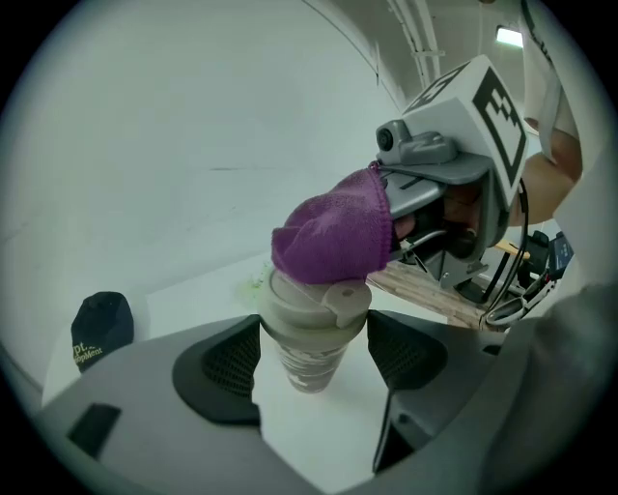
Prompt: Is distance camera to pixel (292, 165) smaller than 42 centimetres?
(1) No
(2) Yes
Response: (1)

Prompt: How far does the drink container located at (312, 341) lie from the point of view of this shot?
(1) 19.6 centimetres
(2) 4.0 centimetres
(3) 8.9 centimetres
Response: (3)

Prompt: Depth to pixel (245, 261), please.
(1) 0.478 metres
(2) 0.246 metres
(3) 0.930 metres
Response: (1)

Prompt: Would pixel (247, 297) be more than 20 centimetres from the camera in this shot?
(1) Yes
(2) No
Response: (1)

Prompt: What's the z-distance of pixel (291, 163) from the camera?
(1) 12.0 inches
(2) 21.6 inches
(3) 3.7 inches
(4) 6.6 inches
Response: (2)

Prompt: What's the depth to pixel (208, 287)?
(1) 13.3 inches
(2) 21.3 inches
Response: (1)

